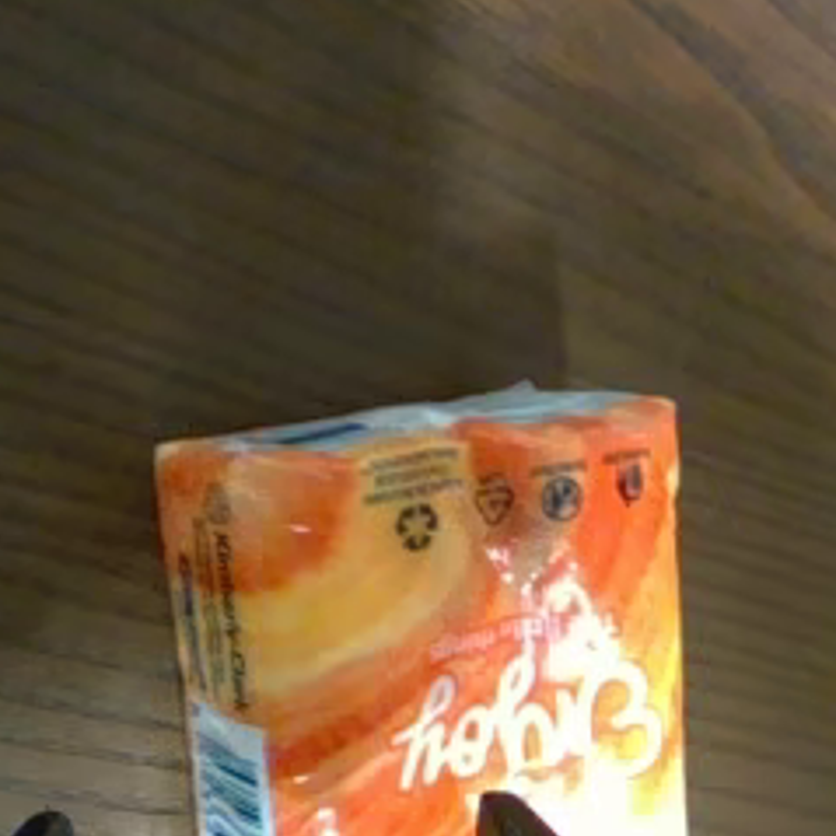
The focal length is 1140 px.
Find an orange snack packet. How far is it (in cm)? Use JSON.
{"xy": [421, 547], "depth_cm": 10.9}
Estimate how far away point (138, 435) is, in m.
0.125
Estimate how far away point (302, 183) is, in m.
0.131
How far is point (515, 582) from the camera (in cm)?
11.4
